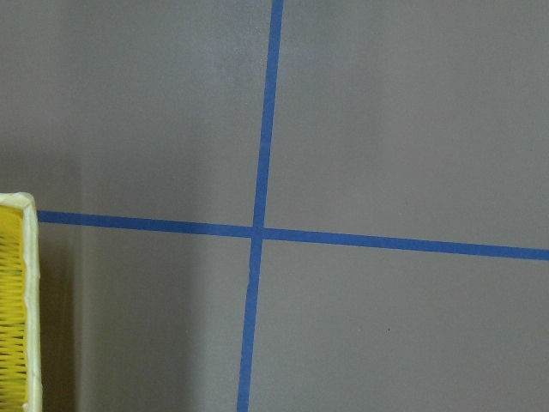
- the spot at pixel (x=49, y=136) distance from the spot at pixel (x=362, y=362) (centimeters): 34
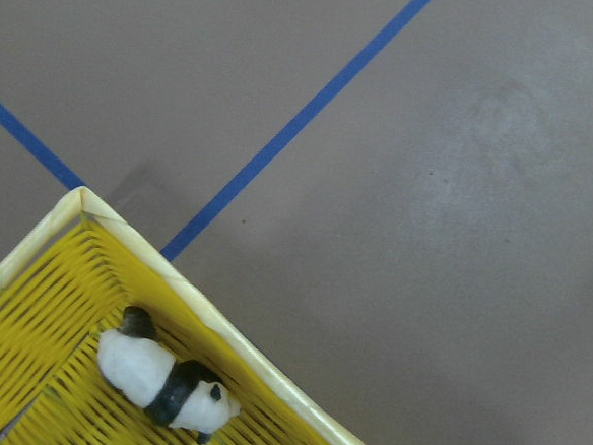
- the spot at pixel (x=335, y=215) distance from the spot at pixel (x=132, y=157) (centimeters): 14
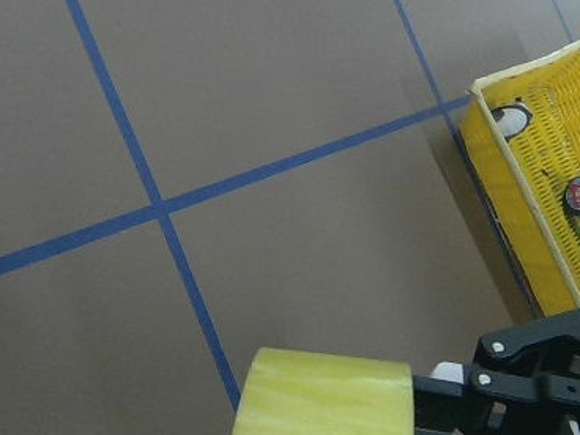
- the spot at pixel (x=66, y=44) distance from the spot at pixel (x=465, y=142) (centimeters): 45
